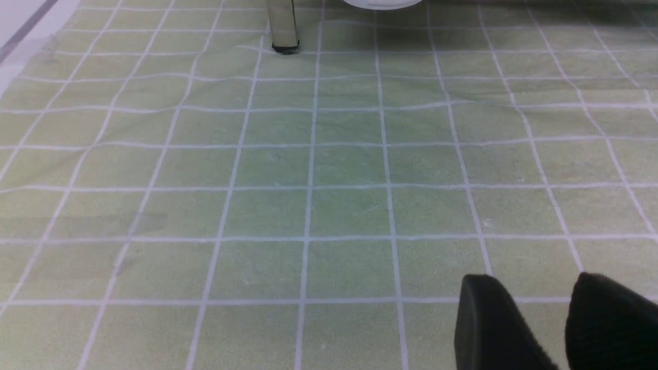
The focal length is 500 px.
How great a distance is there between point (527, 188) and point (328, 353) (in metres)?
0.157

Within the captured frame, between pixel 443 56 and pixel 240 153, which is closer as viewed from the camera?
pixel 240 153

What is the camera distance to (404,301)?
245 mm

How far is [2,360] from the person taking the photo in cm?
23.2

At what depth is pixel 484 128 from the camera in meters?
0.339

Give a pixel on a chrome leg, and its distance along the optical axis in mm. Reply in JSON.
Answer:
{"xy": [281, 17], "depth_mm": 408}

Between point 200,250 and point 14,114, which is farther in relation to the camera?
point 14,114

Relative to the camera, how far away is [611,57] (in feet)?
1.304

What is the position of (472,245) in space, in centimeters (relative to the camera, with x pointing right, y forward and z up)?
(7.8, 26.8, -3.3)

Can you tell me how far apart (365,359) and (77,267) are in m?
0.160

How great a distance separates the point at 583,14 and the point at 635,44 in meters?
0.061

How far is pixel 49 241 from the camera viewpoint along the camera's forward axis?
28.3 cm

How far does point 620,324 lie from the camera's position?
0.317 feet

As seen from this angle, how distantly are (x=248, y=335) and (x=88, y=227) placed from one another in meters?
0.121

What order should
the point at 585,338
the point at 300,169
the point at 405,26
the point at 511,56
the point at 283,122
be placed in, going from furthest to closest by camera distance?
the point at 405,26 > the point at 511,56 > the point at 283,122 > the point at 300,169 > the point at 585,338

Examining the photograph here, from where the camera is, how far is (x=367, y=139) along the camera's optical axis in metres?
0.336

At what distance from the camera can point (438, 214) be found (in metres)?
0.285

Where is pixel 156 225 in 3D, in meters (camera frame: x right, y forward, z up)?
(-0.098, 0.288, -0.023)
